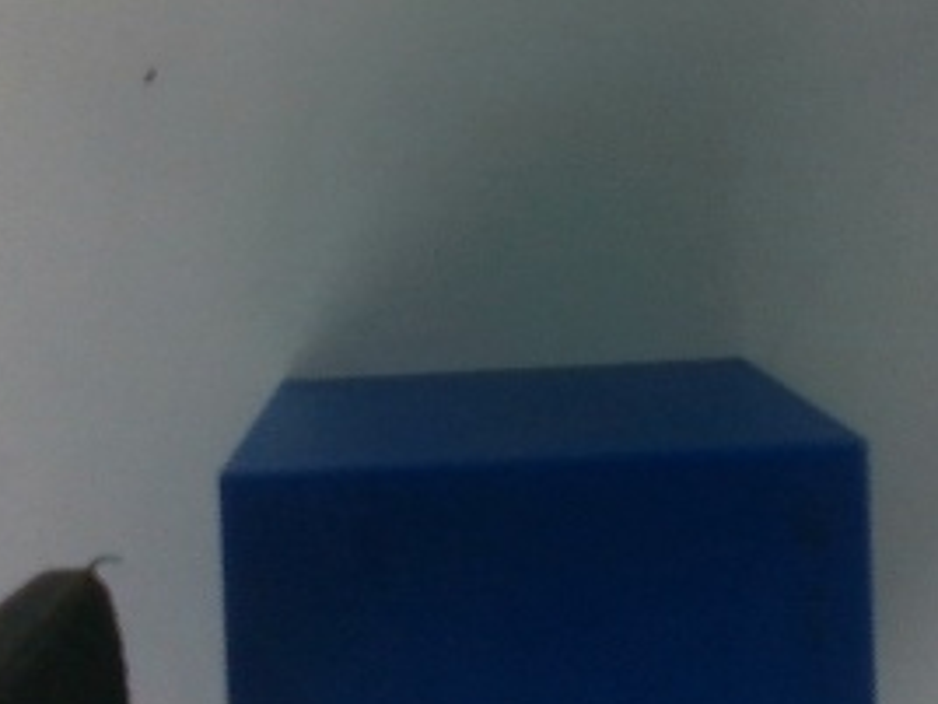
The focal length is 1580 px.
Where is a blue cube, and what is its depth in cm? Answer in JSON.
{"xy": [547, 548], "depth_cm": 12.4}
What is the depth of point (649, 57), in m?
0.167
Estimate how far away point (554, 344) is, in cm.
17.0
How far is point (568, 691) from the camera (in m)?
0.124
